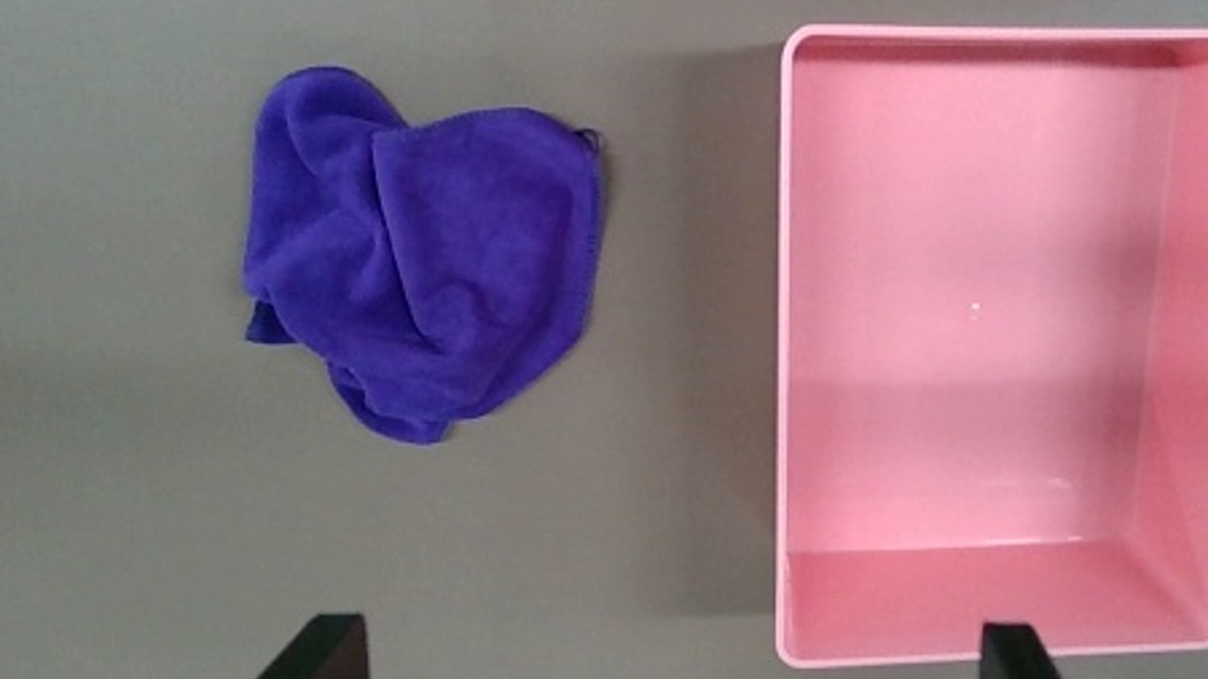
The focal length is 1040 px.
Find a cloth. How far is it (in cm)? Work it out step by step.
Position in the image: (420, 253)
Endpoints: (248, 227), (589, 301)
Size in pixels = √((589 − 248)² + (301 − 227)²) = 349 px
Actual size ≈ 18.2 cm
Depth = focal length × actual size / size in pixels = 1040 × 18.2 / 349 = 54.2 cm
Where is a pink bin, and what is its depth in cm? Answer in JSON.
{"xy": [1029, 213], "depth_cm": 58.4}
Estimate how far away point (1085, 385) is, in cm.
61.0
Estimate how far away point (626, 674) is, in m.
0.64
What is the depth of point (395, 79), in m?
0.54
